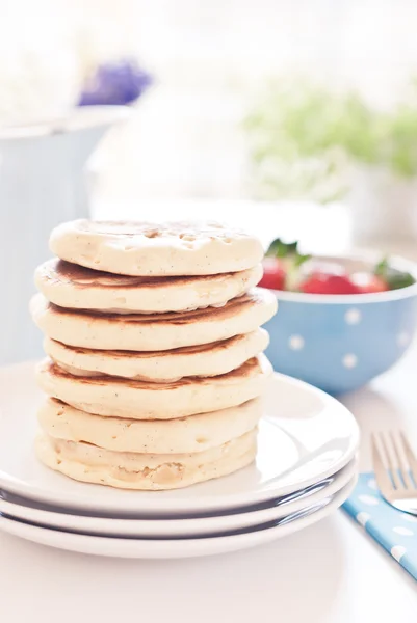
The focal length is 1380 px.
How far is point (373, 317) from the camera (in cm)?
74.1
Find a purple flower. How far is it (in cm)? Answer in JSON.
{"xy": [115, 84], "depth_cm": 107.0}
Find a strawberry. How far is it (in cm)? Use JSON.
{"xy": [329, 285], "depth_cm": 76.5}
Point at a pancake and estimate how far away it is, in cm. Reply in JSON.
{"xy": [153, 323], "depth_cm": 56.9}
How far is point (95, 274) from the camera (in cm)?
58.4
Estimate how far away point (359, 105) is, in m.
1.22
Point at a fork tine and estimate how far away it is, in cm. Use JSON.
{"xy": [380, 467], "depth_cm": 64.1}
